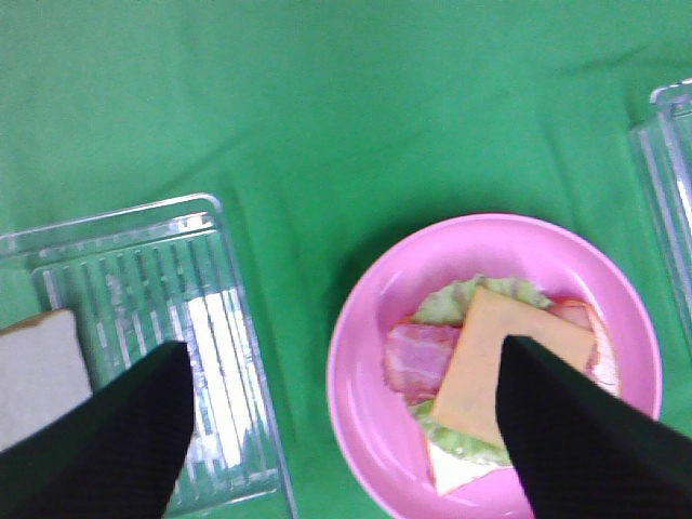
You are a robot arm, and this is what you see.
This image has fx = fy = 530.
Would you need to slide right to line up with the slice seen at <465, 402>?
Yes.

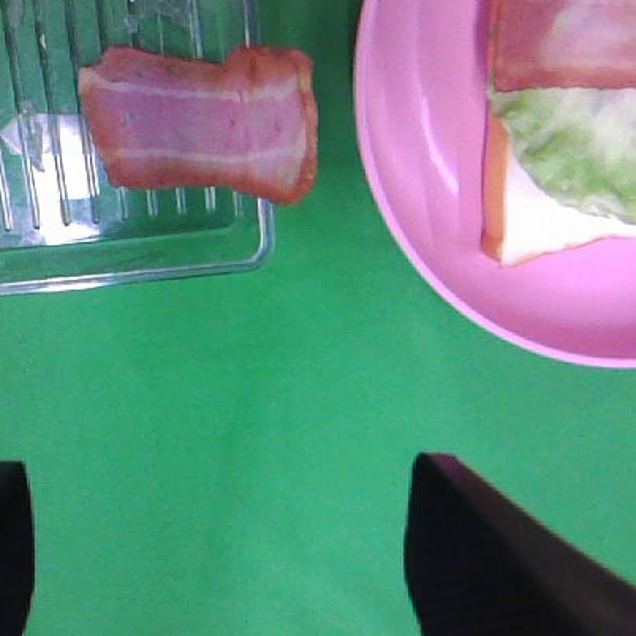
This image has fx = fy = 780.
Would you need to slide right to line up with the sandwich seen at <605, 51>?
Yes.

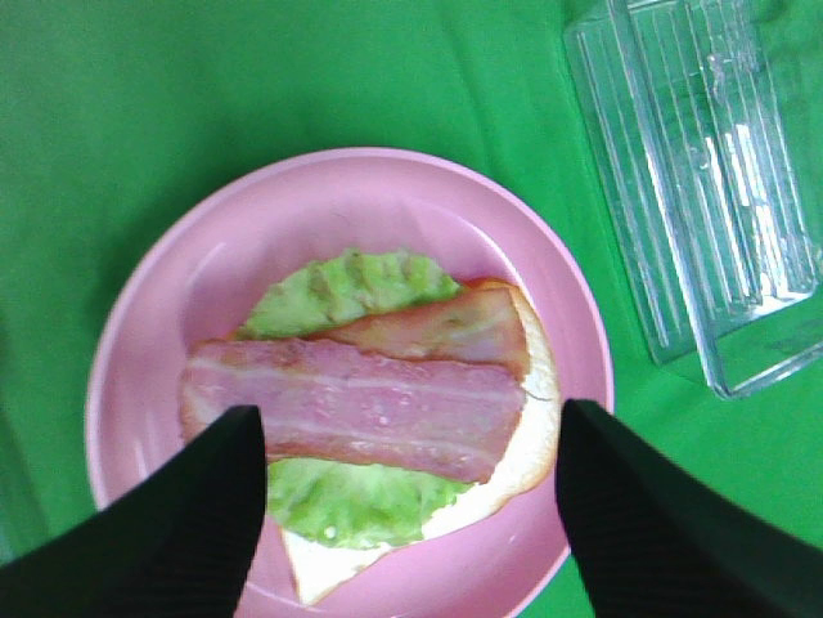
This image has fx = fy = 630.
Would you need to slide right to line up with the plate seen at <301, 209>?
No.

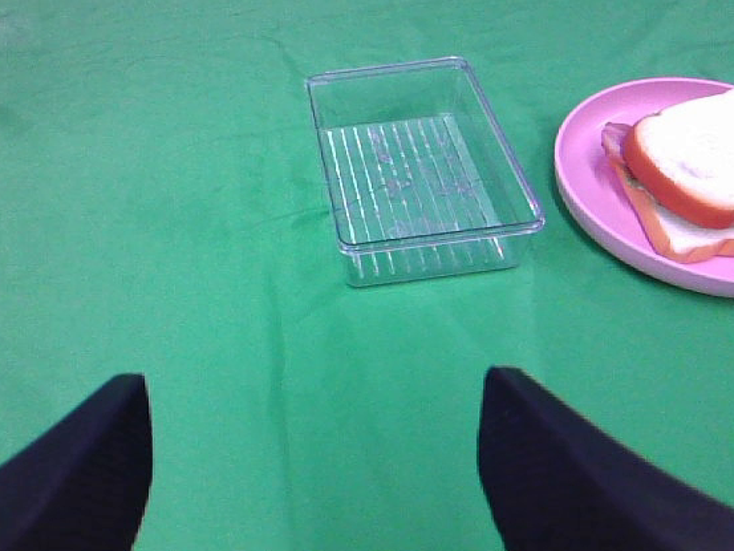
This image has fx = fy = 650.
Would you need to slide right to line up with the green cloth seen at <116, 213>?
No.

